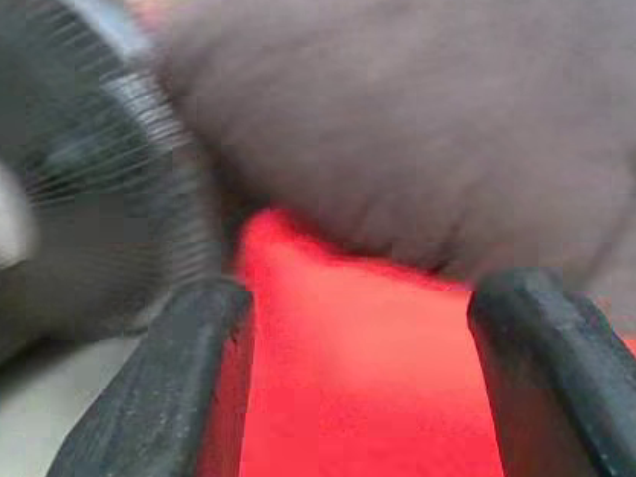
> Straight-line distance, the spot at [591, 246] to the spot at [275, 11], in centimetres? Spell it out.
Twenty centimetres.
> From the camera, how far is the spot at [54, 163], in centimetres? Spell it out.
Forty-nine centimetres.
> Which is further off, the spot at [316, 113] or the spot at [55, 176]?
The spot at [55, 176].
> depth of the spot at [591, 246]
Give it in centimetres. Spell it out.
Thirty-one centimetres.
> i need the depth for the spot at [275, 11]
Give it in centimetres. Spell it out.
Thirty-one centimetres.
